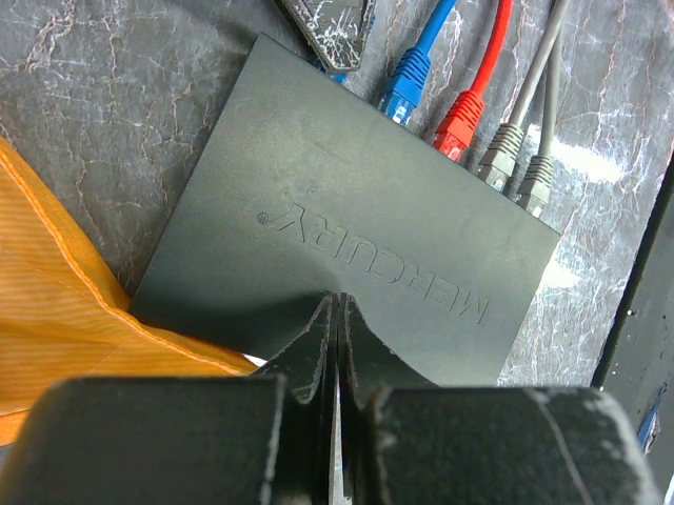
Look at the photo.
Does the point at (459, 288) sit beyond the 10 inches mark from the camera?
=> No.
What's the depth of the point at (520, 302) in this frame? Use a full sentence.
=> The depth of the point at (520, 302) is 7.5 inches.
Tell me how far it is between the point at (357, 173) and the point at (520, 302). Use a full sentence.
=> A string stretched from the point at (357, 173) to the point at (520, 302) would measure 4.0 inches.
